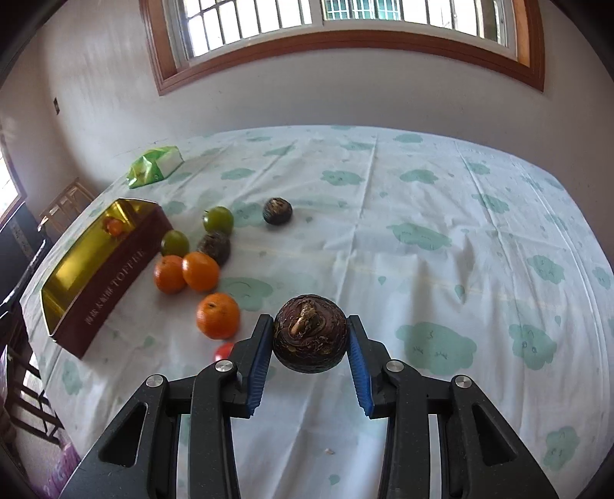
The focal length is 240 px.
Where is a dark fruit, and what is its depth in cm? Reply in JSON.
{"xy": [310, 326], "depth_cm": 10.1}
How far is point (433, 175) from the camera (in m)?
0.32
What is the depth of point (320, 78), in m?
0.60
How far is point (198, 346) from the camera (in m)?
0.18
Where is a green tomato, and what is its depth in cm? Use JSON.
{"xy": [218, 219], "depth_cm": 25.4}
